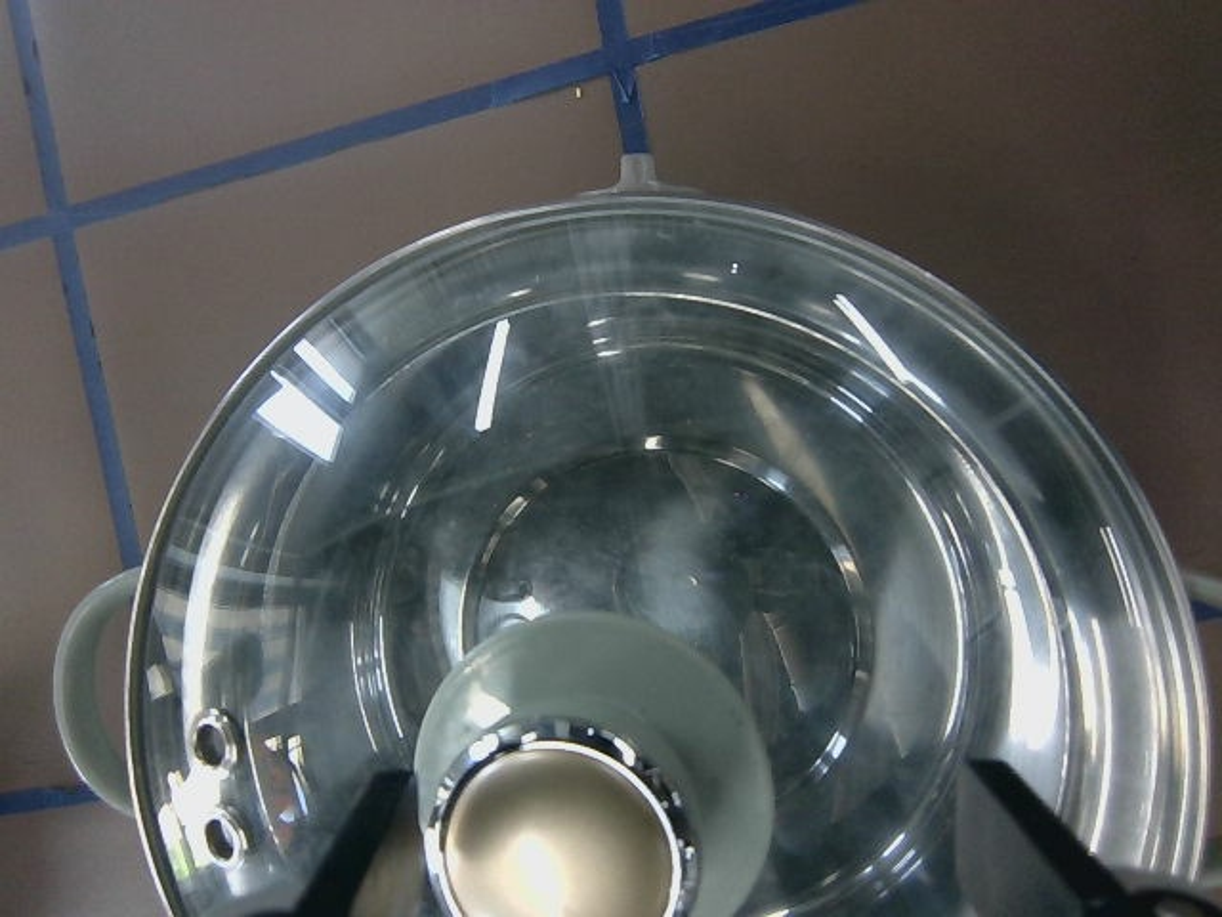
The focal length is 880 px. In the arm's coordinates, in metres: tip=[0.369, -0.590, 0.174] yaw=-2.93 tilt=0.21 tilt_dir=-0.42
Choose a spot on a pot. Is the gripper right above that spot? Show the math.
Pot: at (791, 530)
Going straight down, the gripper lands at: (682, 784)
Gap right in the image ≈ 0.023 m
Gap up in the image ≈ 0.038 m
Image right, in the arm's axes = (cos(yaw), sin(yaw)) = (cos(-2.93), sin(-2.93)) = (-0.978, -0.210)
Image up, in the arm's axes = (-sin(yaw), cos(yaw)) = (0.210, -0.978)
Move = gap right * image right + gap up * image up = 0.023 * (-0.978, -0.210) + 0.038 * (0.210, -0.978) = (-0.015, -0.042) m
New position = tip + move = (0.369, -0.590) + (-0.015, -0.042) = (0.354, -0.632) m
Length of the move = sqrt((-0.015)^2 + (-0.042)^2) = 0.045 m
Lined up (within 0.02 m)? 0.045 >= 0.02, so no
